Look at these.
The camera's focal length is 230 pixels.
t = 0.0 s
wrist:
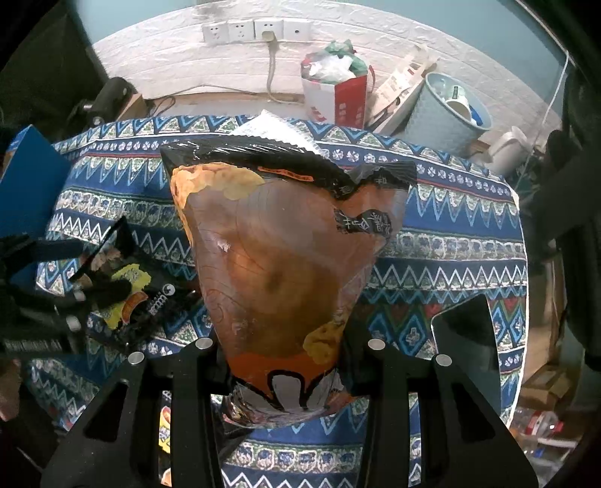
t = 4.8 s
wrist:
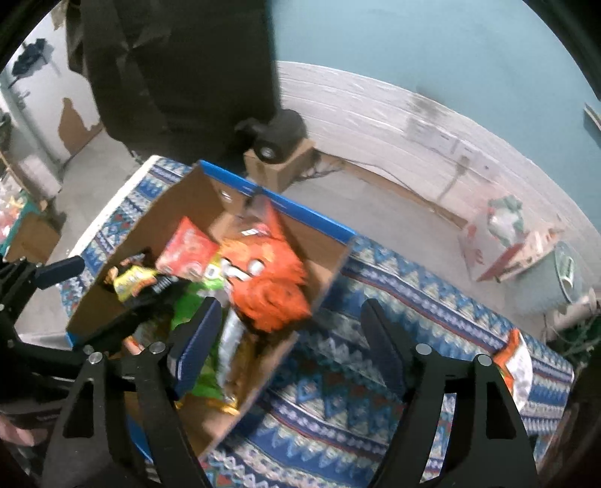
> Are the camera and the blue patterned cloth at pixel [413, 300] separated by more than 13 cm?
Yep.
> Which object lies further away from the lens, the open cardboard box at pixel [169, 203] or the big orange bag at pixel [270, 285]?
The open cardboard box.
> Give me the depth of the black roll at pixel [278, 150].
74.6 cm.
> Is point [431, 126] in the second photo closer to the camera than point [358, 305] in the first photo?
Nope.
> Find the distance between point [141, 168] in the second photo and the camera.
45.0 cm.
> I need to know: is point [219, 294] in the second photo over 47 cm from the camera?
Nope.
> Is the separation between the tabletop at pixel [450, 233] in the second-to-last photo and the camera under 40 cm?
Yep.
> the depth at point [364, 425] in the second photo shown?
20.7 cm.
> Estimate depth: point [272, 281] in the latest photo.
19.8 cm.
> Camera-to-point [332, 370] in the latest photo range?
23.8 cm.
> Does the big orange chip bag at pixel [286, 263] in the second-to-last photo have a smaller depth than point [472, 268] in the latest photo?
Yep.
